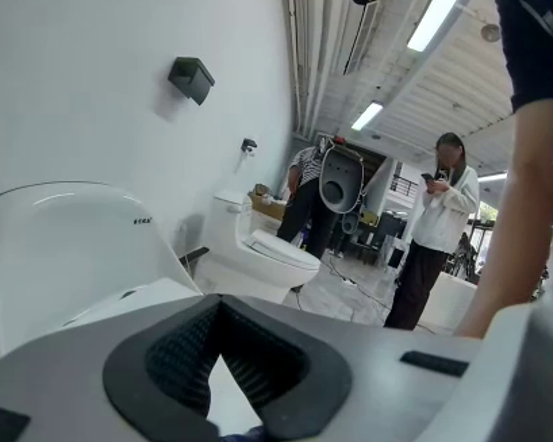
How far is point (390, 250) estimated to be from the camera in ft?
13.70

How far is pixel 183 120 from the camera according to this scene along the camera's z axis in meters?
0.77

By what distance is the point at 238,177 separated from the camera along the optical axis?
6.152 ft

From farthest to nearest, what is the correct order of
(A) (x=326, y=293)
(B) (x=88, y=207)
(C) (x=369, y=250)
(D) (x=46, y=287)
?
(C) (x=369, y=250) > (A) (x=326, y=293) > (B) (x=88, y=207) > (D) (x=46, y=287)

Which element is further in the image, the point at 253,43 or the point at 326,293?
the point at 326,293

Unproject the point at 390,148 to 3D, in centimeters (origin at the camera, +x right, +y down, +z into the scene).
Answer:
(253.5, -150.5, 422.8)

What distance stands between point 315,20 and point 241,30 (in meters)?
1.25

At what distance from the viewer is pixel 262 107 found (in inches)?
70.46

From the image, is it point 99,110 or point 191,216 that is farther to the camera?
point 191,216

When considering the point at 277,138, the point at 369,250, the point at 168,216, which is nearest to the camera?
the point at 168,216

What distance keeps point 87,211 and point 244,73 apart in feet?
4.43

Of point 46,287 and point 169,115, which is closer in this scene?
point 46,287

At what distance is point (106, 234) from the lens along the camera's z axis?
27.5 centimetres

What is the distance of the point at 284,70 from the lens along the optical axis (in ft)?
6.81

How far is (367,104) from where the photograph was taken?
3.26 m

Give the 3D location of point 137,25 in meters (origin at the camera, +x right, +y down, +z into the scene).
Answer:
(-0.371, -0.581, 0.341)

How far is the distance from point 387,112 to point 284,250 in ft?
11.60

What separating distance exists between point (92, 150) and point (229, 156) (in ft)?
3.64

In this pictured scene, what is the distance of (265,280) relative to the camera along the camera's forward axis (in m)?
1.15

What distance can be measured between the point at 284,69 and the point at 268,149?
1011 mm

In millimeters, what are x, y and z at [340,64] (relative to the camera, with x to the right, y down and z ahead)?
(977, -2063, 2353)

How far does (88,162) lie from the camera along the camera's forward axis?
408mm

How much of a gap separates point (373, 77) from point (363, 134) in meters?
1.74
